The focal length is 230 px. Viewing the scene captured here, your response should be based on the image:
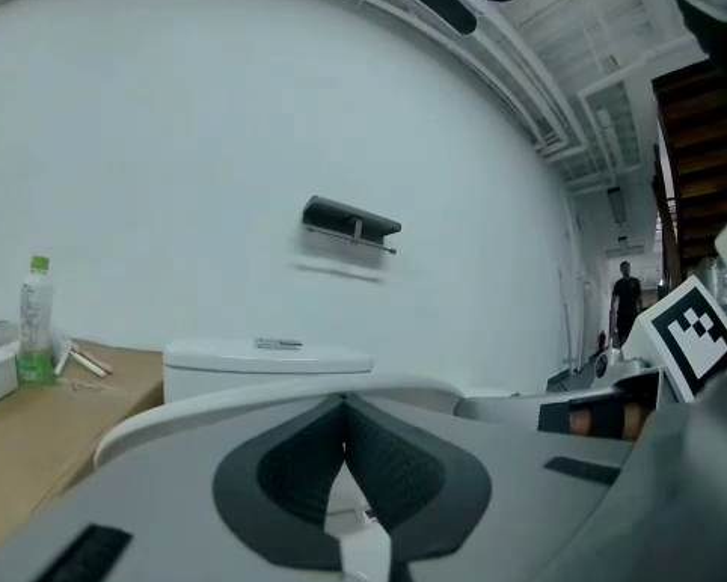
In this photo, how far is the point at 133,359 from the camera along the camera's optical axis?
0.323 m

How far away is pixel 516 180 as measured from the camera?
139.1cm

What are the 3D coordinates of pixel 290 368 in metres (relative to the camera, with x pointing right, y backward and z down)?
(-0.114, -0.340, 0.125)

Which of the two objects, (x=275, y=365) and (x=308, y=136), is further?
(x=308, y=136)

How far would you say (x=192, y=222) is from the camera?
465mm

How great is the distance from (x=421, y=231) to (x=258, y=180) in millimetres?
594

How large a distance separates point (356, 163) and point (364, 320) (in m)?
0.528

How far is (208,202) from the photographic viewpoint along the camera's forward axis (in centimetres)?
48.6

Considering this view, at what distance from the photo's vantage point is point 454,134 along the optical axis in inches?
40.95

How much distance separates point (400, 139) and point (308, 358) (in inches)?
35.62

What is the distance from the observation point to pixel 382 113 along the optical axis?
2.613 feet

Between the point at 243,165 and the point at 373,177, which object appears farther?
the point at 373,177

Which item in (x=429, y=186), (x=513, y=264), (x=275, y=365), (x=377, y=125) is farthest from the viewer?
(x=513, y=264)

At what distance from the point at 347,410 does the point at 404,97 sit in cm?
126.4

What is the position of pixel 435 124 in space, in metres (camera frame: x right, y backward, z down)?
(0.372, -0.964, -0.822)

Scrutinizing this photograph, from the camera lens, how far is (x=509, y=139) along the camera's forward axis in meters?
1.446

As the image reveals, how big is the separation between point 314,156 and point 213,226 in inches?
14.94

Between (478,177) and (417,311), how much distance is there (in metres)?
0.870

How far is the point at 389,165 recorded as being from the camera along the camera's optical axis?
0.788 metres

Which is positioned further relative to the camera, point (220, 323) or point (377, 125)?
point (377, 125)

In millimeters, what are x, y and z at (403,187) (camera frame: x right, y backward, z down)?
(156, -813, -389)

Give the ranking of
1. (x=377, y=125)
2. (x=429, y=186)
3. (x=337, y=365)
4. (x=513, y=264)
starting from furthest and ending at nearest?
(x=513, y=264) → (x=429, y=186) → (x=377, y=125) → (x=337, y=365)

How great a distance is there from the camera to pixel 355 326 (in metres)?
0.683
